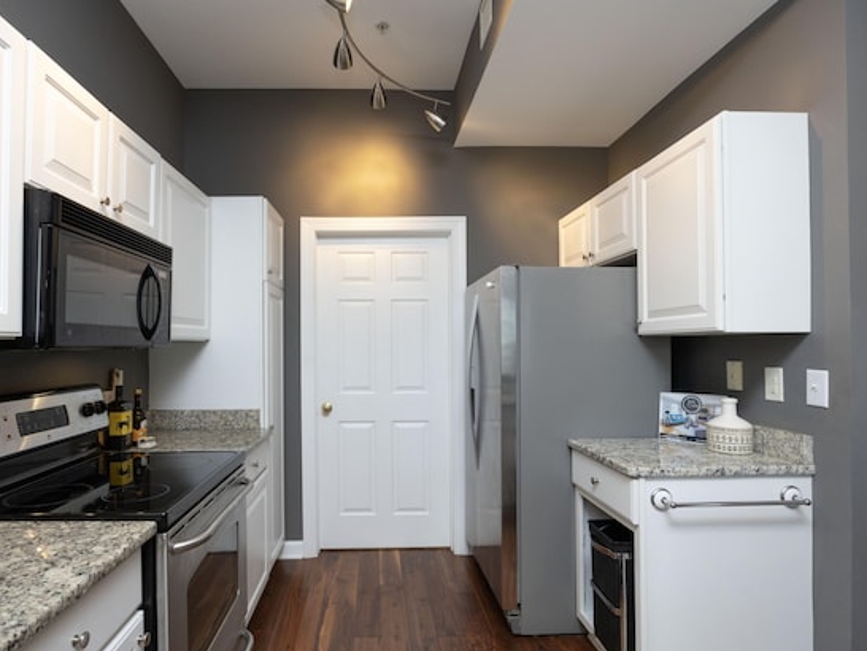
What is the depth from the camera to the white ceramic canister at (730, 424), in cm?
183.9
